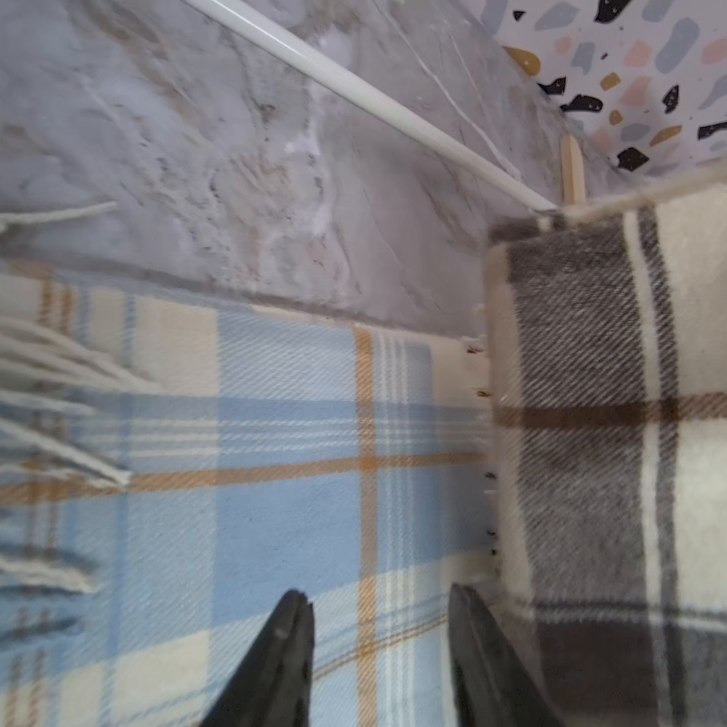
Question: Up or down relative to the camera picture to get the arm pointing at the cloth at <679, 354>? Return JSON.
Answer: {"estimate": "up"}

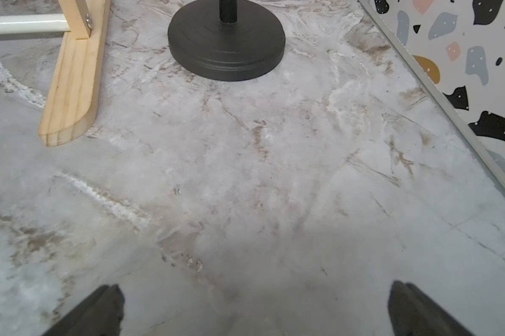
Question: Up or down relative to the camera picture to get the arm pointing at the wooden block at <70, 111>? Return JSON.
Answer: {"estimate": "up"}

